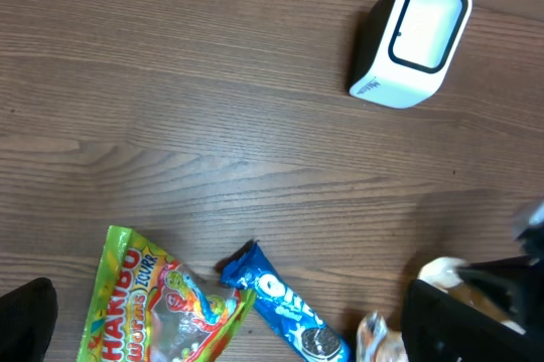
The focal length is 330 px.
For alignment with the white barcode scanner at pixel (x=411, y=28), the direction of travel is right.
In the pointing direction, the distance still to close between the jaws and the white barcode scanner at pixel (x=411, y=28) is 31.1 centimetres.
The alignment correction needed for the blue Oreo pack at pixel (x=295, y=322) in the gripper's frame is 7.7 centimetres right and 21.7 centimetres down.
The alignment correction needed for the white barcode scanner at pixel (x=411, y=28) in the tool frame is 19.9 centimetres right and 6.8 centimetres up.
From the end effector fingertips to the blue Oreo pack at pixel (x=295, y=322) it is 29.1 centimetres.
